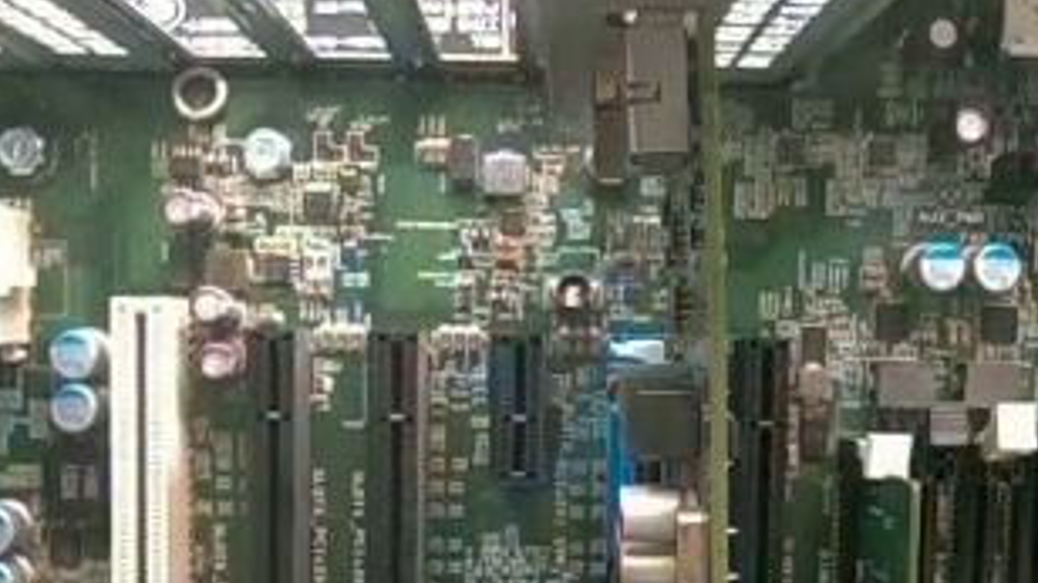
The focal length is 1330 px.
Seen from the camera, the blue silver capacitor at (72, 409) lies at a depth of 22.0 centimetres.
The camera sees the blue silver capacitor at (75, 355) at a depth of 22.0 centimetres.
